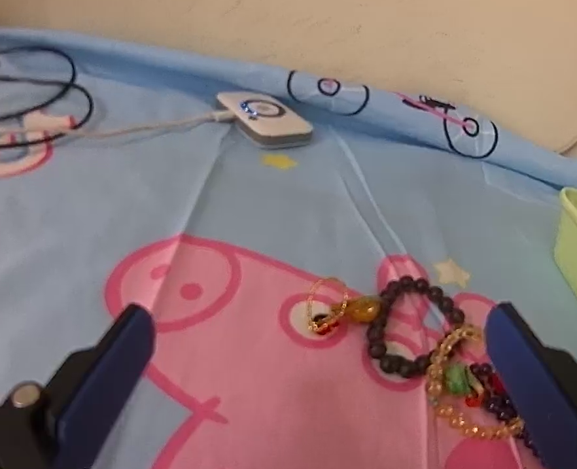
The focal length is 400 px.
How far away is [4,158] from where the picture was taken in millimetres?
236

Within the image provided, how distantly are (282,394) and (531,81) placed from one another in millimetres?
425

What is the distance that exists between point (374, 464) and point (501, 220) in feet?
0.833

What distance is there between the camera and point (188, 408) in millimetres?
147

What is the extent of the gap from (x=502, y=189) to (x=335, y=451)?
32.6 cm

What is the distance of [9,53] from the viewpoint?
360mm

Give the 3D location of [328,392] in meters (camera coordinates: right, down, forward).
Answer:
(0.016, 0.069, 0.165)

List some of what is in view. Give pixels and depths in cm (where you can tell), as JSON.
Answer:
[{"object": "small gold pendant chain", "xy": [345, 309]}, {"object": "white charger puck", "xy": [271, 120], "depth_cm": 34.2}, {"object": "dark bead bracelet", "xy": [404, 324]}]

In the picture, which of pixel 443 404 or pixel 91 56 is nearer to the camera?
pixel 443 404

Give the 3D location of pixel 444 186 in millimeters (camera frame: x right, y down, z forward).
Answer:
(139, -42, 339)

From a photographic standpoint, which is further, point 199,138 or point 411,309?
point 199,138

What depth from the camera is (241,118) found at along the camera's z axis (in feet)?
1.103

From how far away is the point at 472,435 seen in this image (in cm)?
15.4

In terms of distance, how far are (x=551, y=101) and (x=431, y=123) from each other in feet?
0.570

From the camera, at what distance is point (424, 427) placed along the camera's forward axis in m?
0.157

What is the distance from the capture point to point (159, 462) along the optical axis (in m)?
0.126

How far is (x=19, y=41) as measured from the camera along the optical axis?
1.175ft

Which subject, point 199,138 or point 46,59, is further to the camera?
point 46,59
